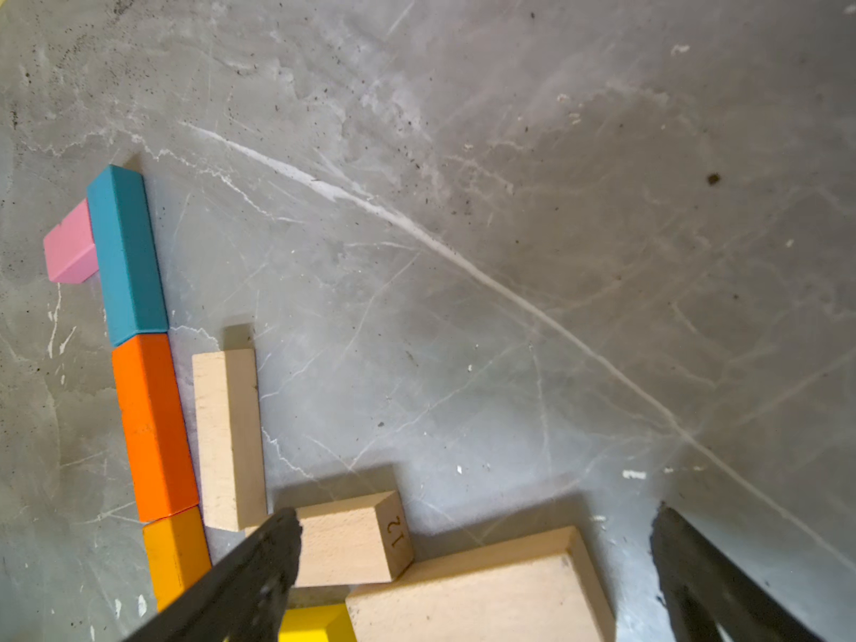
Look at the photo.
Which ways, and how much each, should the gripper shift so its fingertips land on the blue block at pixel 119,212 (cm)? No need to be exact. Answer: left by 19; up by 5; forward by 14
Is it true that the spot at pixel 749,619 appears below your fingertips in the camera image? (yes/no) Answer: yes
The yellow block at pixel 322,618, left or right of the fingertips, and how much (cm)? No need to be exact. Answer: left by 6
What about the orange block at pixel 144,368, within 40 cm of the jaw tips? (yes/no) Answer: yes
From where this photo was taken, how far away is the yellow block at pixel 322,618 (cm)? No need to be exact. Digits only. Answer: 15
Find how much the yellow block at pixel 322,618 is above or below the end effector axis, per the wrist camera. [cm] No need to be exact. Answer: down by 8
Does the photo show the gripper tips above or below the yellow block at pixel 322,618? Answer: above
